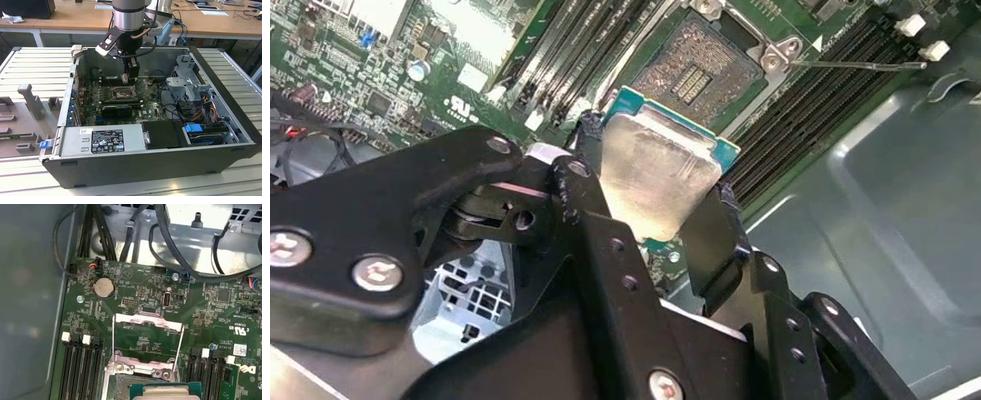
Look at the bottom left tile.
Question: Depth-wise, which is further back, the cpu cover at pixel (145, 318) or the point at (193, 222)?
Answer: the cpu cover at pixel (145, 318)

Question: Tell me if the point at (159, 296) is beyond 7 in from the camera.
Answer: yes

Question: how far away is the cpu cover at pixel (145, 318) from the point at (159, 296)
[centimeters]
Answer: roughly 2.8 cm

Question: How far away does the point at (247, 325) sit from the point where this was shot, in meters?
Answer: roughly 0.247 m

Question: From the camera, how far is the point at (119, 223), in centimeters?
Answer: roughly 29.4 cm

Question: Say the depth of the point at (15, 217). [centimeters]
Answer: roughly 17.0 cm

